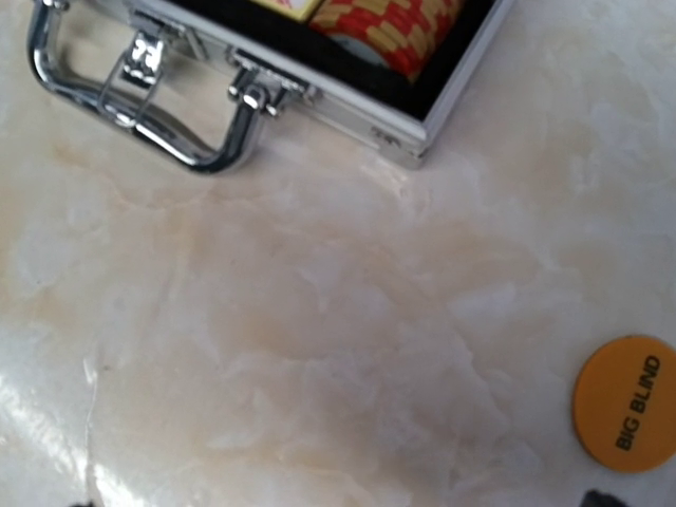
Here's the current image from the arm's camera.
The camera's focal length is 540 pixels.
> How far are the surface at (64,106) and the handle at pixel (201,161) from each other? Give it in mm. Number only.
69
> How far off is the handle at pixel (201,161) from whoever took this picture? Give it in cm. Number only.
17.8
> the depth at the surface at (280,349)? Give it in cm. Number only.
17.9
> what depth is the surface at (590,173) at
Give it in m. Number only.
0.190
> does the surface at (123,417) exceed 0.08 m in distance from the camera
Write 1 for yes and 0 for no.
1
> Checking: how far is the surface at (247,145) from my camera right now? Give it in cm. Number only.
17.3
